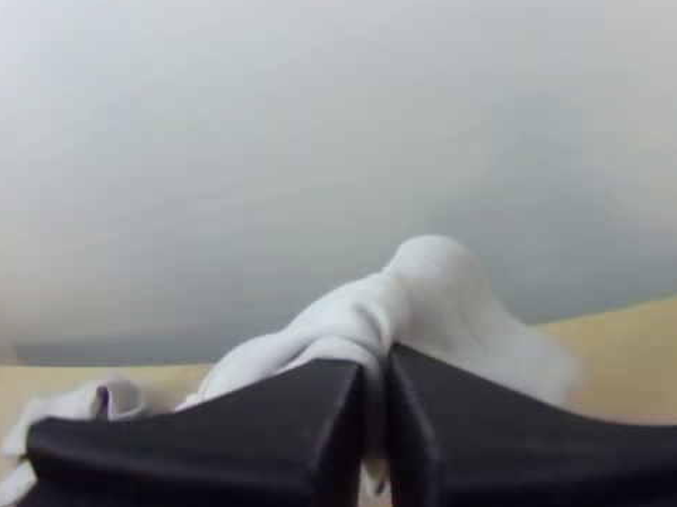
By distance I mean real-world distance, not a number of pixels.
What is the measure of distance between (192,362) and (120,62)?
45.1 cm

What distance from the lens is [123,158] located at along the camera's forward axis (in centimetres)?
48.4

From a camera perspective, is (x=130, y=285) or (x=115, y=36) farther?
(x=130, y=285)

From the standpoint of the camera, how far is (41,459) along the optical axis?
4.0cm

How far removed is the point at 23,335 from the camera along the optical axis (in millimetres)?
803

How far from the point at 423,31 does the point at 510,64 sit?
76 mm

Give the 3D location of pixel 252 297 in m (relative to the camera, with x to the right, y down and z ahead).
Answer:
(-0.105, 0.053, 0.582)

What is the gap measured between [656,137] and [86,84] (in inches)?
21.82

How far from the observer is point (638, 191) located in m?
0.396

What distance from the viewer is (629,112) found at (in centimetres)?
35.2

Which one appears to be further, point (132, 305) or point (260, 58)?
point (132, 305)

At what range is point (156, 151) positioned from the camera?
18.51 inches

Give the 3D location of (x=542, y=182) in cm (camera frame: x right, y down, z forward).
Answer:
(18.5, -6.4, 41.4)

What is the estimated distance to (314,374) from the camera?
3.15 inches

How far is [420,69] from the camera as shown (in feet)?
1.214

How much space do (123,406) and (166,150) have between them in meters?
0.256

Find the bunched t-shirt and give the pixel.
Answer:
(448, 301)

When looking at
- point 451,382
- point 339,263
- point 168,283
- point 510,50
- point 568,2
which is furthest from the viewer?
point 168,283
